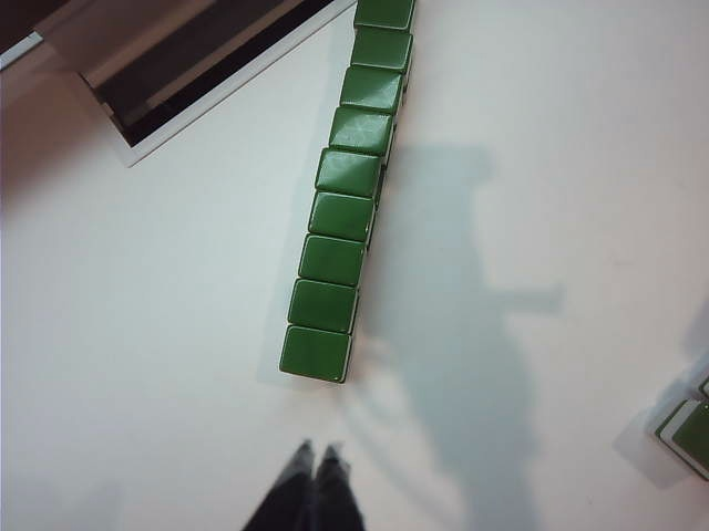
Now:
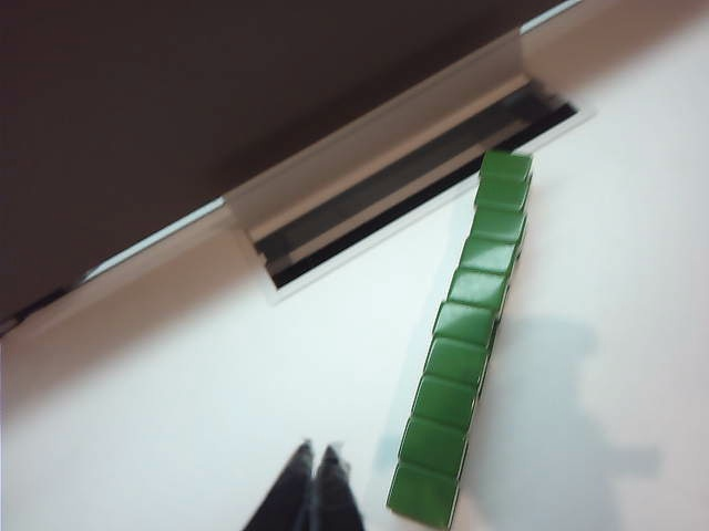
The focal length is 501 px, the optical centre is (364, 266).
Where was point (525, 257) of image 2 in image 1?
[413, 87]
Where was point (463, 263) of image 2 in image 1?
[345, 100]
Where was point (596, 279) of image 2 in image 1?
[487, 110]
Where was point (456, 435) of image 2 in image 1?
[346, 290]
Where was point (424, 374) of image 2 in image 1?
[309, 232]
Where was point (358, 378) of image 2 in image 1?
[241, 241]
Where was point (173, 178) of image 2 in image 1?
out of view
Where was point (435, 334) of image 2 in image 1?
[319, 187]
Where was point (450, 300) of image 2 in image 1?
[332, 146]
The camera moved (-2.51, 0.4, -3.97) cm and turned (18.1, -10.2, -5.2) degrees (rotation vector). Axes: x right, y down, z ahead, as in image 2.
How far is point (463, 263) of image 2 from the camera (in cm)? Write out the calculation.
Match in image 1: (345, 100)
Lens distortion: small
With the camera's turn undone = (345, 100) rotated by (-18.1, 10.2, 5.2) degrees = (441, 266)
Parallax in x = 441 − 463 = -22 px
Pixels from centre = 441 − 364 = 77 px
Depth = (focal length × move right − pixels from centre × move ahead) / parallax = (501 × (-2.51) − 77 × (-3.97)) / (-22) = (-1257.51 − (-305.69)) / (-22) = -951.82 / (-22) = 43.3 cm
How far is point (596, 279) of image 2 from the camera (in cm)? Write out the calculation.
Match in image 1: (487, 110)
Lens distortion: small
With the camera's turn undone = (487, 110) rotated by (-18.1, 10.2, 5.2) degrees = (587, 285)
Parallax in x = 587 − 596 = -9 px, too small to triangulate
Estimated depth ≈ 44.3 cm
